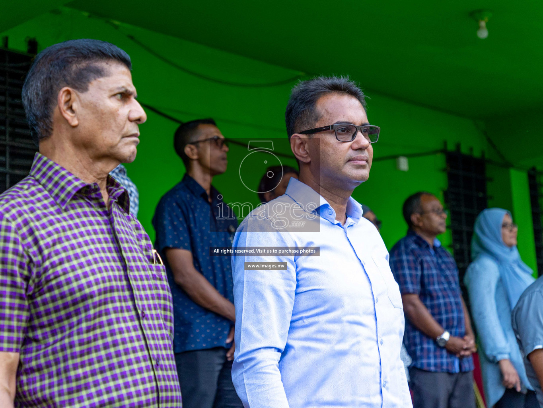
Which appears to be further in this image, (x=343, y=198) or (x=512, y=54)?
(x=512, y=54)

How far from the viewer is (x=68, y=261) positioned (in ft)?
4.39

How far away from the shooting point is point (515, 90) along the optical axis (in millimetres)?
5975

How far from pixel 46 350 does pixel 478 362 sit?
5.04 meters

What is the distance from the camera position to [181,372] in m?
2.91

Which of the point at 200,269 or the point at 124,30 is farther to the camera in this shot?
the point at 124,30

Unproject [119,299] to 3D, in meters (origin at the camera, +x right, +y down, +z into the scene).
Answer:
(-0.34, 0.21, 1.39)

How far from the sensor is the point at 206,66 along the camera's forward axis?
4.80m

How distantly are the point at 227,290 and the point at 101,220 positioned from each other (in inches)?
69.0

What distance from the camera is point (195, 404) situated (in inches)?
112

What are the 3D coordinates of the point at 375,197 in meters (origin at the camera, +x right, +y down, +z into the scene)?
(0.98, -0.07, 5.92)

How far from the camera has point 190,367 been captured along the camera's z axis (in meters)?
2.89

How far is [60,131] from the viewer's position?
4.90 feet

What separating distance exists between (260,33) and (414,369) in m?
2.57

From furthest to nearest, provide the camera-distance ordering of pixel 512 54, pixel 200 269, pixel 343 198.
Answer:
pixel 512 54 > pixel 200 269 > pixel 343 198

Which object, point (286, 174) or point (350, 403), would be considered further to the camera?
point (286, 174)

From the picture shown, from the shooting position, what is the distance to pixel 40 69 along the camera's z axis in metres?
1.51

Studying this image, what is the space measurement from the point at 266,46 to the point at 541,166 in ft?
13.5

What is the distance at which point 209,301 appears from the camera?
297 cm

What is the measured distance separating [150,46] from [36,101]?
312 cm

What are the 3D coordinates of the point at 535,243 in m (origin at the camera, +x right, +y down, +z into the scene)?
(3.00, 0.45, 7.18)

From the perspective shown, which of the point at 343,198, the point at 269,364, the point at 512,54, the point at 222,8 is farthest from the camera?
the point at 512,54

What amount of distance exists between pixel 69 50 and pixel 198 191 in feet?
5.83
